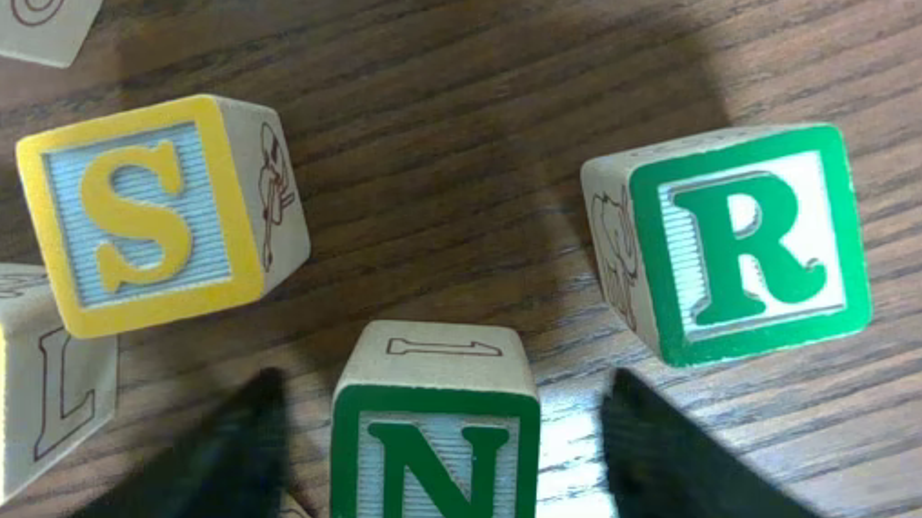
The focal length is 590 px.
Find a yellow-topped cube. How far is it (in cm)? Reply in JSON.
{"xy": [157, 182], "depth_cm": 8.1}
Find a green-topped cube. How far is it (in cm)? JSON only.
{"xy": [722, 213], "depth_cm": 8.0}
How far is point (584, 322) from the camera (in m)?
0.112
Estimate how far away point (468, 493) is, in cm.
8.2
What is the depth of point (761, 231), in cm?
8.0
